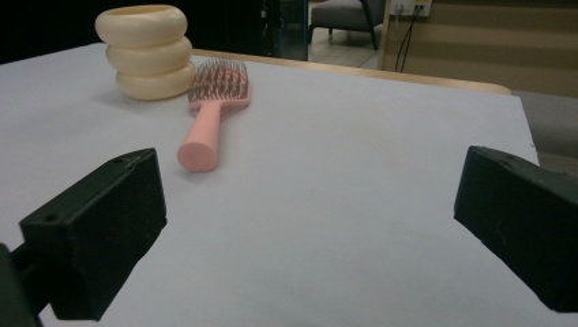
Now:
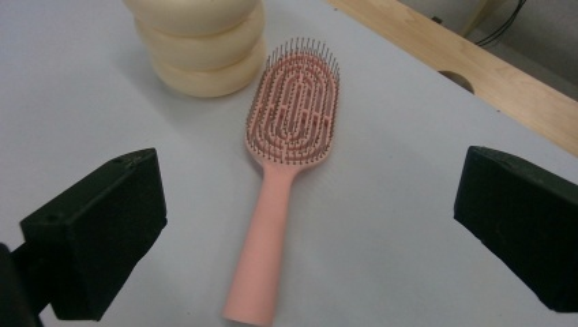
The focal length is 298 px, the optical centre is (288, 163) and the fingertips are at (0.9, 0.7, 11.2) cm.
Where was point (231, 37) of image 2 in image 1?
[171, 48]
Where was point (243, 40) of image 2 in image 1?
[179, 50]
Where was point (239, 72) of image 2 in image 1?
[178, 77]
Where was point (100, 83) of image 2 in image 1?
[79, 108]
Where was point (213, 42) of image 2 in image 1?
[160, 51]
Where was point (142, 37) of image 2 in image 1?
[112, 62]
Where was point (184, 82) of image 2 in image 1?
[142, 88]
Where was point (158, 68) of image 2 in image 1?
[124, 84]
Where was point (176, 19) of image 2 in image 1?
[135, 32]
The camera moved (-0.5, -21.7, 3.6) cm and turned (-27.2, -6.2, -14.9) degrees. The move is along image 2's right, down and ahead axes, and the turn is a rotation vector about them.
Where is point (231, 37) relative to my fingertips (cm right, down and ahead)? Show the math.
In image 1: (171, 48)
Lens distortion: small
With the camera's turn undone = (171, 48) rotated by (27.2, 6.2, 14.9) degrees = (235, -198)
Shift in y = -198 - 37 = -235 px
Pixels from centre = -198 - 163 = -361 px
Depth = (focal length × move down - pixels from centre × move ahead) / shift = (298 × (-21.7) - (-361) × 3.6) / (-235) = (-6466.6 - (-1299.6)) / (-235) = -5167 / (-235) = 22.0 cm
Right of the camera = (x - centre x) × depth / focal length = (231 - 288) × 22.0 / 298 = -4.2 cm
Down from the camera = (y - centre y) × depth / focal length = (37 - 163) × 22.0 / 298 = -9.3 cm
From the fingertips = (right, down, depth) - fingertips = (-4.2, -9.3, 22.0) - (0.9, 0.7, 11.2) = (-5.1, -10.0, 10.8) cm
Would the fingertips close on that exact spot? no
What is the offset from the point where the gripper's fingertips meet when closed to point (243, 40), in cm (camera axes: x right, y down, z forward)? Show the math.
In image 1: (179, 50)
Lens distortion: small
With the camera's turn undone = (179, 50) rotated by (27.2, 6.2, 14.9) degrees = (245, -192)
Shift in y = -192 - 40 = -232 px
Pixels from centre = -192 - 163 = -355 px
Depth = (focal length × move down - pixels from centre × move ahead) / shift = (298 × (-21.7) - (-355) × 3.6) / (-232) = (-6466.6 - (-1278)) / (-232) = -5188.6 / (-232) = 22.4 cm
Right of the camera = (x - centre x) × depth / focal length = (243 - 288) × 22.4 / 298 = -3.4 cm
Down from the camera = (y - centre y) × depth / focal length = (40 - 163) × 22.4 / 298 = -9.2 cm
From the fingertips = (right, down, depth) - fingertips = (-3.4, -9.2, 22.4) - (0.9, 0.7, 11.2) = (-4.3, -9.9, 11.2) cm
Would the fingertips close on that exact spot? no
